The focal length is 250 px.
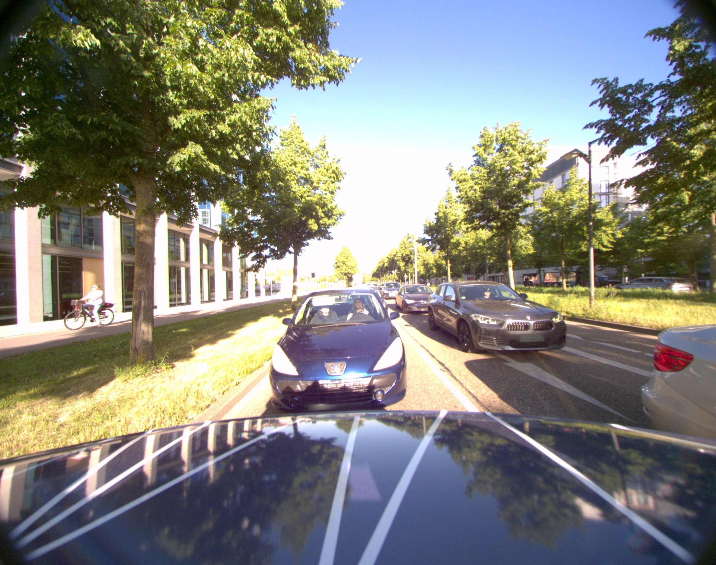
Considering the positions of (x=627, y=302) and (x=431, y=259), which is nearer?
(x=627, y=302)

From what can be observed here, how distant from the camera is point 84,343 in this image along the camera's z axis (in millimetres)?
7980

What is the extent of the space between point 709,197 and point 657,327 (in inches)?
537

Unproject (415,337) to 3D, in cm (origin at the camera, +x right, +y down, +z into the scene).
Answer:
(170, 157, 758)

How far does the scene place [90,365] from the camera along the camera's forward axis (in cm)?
558

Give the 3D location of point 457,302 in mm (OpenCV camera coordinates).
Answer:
(2393, 417, 6122)

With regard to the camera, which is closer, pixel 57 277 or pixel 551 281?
pixel 57 277

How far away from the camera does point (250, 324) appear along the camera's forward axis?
10.8 metres

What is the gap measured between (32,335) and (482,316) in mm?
14904

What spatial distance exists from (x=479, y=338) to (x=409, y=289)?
27.8 feet

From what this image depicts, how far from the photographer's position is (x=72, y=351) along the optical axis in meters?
7.05

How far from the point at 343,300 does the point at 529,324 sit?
3434 millimetres

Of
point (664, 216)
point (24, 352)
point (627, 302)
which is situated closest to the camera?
point (24, 352)

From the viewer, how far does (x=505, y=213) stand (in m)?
13.2

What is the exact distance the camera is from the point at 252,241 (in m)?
13.1

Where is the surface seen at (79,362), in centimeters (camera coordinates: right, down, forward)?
(-646, 177, 581)

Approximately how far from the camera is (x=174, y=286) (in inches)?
879

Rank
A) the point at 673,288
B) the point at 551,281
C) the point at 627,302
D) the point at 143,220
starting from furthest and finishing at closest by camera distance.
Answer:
1. the point at 551,281
2. the point at 673,288
3. the point at 627,302
4. the point at 143,220

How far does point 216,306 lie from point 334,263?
111 feet

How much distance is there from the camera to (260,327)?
9.69 meters

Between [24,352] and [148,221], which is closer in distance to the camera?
[148,221]

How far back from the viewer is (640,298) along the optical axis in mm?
15708

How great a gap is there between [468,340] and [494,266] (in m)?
65.0
